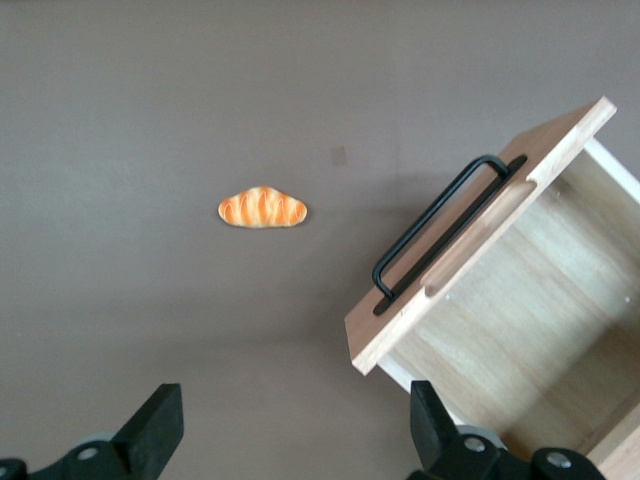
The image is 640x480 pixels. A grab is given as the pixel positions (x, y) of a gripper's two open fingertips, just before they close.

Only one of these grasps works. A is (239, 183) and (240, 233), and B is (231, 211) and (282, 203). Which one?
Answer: A

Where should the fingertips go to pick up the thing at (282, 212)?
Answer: [[264, 180], [264, 232]]

